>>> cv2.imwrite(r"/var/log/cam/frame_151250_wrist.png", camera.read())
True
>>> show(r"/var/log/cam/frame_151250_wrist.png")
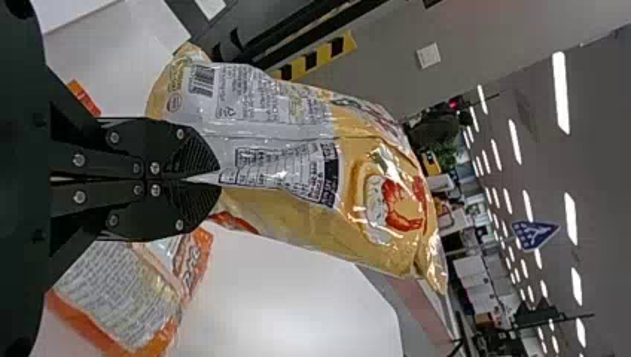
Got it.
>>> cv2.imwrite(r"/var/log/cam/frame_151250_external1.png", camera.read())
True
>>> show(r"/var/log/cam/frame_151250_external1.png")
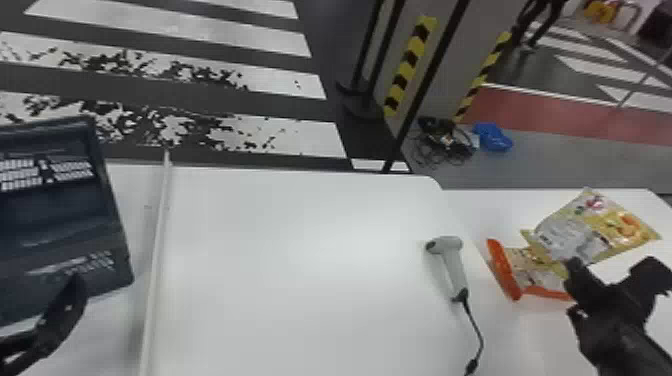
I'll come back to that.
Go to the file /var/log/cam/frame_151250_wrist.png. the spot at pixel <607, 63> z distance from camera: 10.2ft
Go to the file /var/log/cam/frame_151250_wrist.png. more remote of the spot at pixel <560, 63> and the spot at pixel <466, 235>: the spot at pixel <466, 235>
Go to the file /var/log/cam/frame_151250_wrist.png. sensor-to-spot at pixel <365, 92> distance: 7.2ft
